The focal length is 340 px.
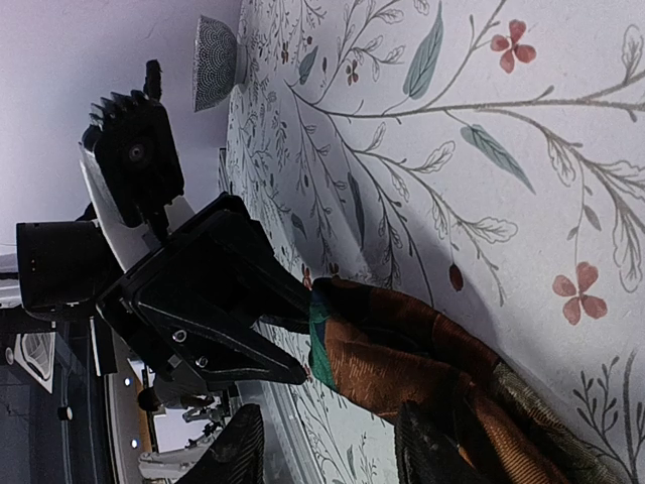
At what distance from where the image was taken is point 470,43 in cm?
8.2

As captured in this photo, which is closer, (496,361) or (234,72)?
(496,361)

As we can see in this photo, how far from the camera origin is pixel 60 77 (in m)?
0.38

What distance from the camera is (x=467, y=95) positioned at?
8.7 centimetres

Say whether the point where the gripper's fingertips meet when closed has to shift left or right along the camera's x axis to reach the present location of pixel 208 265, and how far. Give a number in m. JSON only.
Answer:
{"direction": "left", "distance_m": 0.060}

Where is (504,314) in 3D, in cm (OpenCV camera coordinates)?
(4.9, 2.0, 8.4)

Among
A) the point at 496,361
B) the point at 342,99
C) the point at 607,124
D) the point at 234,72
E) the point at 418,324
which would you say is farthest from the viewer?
the point at 234,72

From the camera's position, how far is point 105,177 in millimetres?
115

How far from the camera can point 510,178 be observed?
0.257 feet

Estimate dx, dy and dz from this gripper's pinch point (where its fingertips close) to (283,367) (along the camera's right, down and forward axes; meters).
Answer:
(-0.016, -0.005, 0.026)

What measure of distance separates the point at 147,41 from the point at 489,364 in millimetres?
554

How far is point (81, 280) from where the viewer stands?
17.8cm

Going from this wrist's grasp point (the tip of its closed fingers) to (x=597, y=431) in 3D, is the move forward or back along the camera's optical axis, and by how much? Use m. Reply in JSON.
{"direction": "back", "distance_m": 0.039}

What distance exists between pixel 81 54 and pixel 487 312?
57.9 cm

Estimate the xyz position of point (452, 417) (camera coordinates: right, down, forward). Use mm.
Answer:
(36, 50, 84)

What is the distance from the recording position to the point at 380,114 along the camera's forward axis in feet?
0.42

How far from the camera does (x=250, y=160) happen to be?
1.174 feet

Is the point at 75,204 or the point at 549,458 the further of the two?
the point at 75,204

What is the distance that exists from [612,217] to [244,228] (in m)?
0.15

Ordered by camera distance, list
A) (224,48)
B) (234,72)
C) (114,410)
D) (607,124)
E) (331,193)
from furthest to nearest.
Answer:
(114,410) → (234,72) → (224,48) → (331,193) → (607,124)

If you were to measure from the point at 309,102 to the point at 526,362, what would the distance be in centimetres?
17.5

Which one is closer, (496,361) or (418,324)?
(496,361)

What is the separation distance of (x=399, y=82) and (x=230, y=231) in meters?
0.10

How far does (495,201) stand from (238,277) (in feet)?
0.44

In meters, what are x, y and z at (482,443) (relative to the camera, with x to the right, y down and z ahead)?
(0.041, 0.053, 0.073)

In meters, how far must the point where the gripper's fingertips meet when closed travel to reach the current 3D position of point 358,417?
0.09

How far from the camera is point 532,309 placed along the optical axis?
0.245 ft
